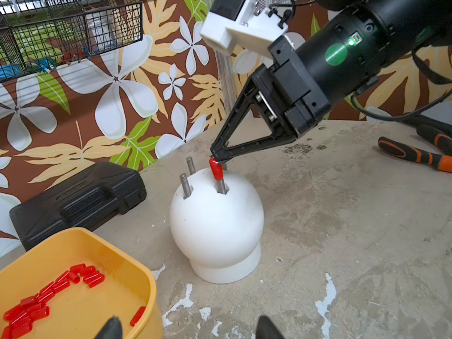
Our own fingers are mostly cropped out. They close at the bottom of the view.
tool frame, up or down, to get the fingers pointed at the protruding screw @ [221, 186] down
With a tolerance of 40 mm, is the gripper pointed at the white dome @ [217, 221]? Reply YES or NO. NO
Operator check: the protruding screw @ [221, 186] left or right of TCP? right
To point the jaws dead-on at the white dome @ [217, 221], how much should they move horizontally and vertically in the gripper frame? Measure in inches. right 1.1 in / down 2.5 in
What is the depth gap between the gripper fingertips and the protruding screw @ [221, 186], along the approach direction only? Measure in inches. 7.3 in
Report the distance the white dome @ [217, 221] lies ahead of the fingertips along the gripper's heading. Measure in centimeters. 16.4 cm
